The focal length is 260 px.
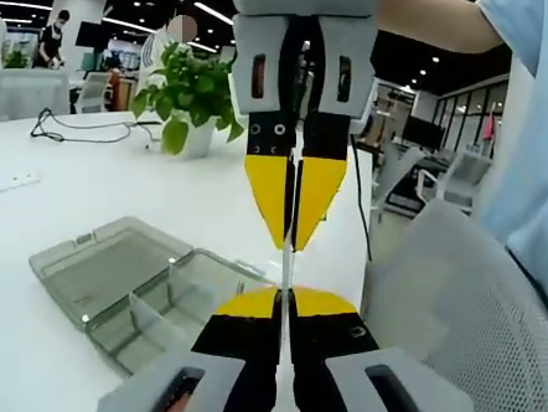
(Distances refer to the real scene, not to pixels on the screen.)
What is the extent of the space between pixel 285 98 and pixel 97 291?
22.9cm

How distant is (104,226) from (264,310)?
0.888 ft

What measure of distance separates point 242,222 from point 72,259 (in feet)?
0.94

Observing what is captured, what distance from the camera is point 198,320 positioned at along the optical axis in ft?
0.78

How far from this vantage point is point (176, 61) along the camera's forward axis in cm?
60.3

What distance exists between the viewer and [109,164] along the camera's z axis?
506 mm

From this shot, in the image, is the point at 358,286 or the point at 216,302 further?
the point at 358,286

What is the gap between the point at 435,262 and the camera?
274 mm

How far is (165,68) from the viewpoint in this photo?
0.61 meters

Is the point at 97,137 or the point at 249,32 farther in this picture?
the point at 97,137

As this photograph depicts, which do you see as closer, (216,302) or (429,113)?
(216,302)

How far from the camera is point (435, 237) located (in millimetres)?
295

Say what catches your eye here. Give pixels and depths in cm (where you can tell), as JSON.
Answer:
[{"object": "mesh chair", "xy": [461, 336]}, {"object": "thin clear divider", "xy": [287, 262]}, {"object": "box", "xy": [103, 273], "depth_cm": 21.7}]

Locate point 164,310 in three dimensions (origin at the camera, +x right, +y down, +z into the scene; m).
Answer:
(-0.110, 0.109, 0.233)

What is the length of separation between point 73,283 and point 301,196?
9.07 inches

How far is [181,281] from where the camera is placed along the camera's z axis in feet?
0.83

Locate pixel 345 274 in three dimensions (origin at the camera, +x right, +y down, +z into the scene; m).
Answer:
(0.105, 0.105, 0.372)

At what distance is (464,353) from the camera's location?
16.7cm
